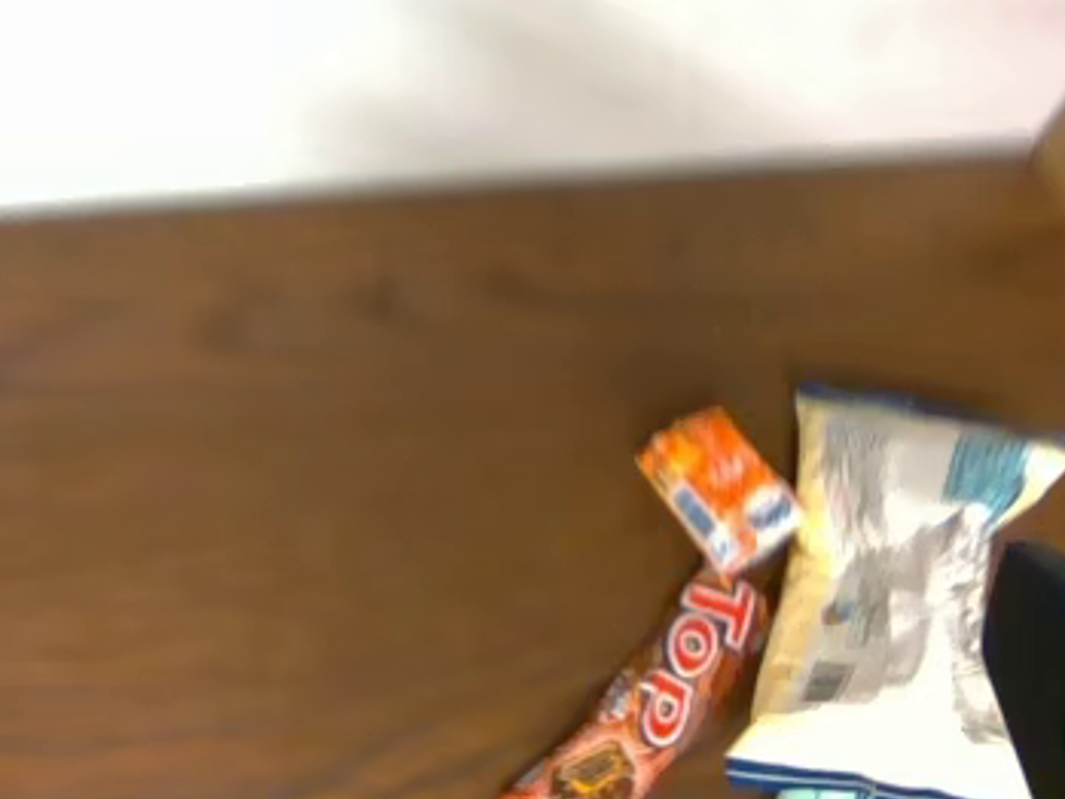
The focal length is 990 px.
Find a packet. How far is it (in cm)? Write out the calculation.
Pixel: (575, 797)
Edge pixels: (609, 692), (680, 754)
Size in pixels = sqrt((680 - 609)^2 + (754 - 692)^2) = 94 px
Real size: about 4.0 cm
Distance = focal length * real size / size in pixels = 990 * 4.0 / 94 = 42.1 cm
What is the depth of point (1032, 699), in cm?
9.0
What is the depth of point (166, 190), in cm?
56.7
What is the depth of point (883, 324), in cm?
58.3
